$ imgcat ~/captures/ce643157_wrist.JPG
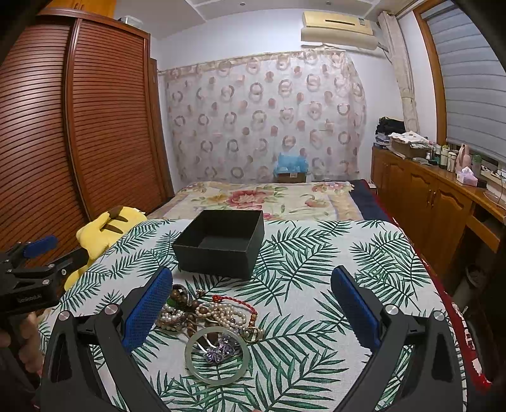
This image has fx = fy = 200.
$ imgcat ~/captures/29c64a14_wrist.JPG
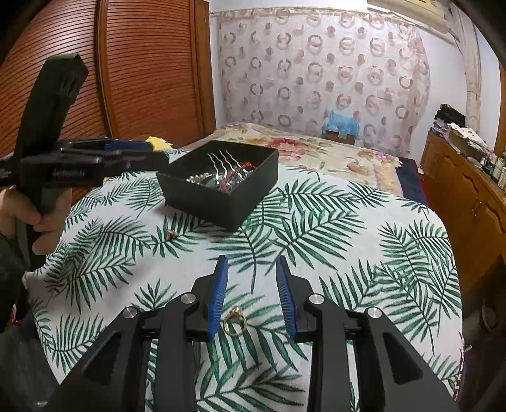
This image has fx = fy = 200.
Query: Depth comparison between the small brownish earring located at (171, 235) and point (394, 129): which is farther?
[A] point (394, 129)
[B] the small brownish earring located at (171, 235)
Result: A
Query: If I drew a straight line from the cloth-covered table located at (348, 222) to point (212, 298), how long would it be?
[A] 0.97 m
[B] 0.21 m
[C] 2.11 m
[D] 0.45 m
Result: B
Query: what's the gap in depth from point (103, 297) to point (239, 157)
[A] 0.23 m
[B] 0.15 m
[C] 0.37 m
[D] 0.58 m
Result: B
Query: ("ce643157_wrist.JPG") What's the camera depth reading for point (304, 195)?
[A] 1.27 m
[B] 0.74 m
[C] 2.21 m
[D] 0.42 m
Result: A
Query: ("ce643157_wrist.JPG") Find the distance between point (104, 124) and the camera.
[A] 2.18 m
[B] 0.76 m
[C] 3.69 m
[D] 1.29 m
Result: B
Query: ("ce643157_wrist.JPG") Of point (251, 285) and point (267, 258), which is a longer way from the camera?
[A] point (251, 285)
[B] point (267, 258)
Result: B
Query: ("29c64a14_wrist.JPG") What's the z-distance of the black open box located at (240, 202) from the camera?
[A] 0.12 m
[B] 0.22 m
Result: B
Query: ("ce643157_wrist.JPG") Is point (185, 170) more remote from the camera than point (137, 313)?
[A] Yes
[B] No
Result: A
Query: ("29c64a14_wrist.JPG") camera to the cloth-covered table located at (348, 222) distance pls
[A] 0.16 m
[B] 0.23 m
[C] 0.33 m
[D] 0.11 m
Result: B
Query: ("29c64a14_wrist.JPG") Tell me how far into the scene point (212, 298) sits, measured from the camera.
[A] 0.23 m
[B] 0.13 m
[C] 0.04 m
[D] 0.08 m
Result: D
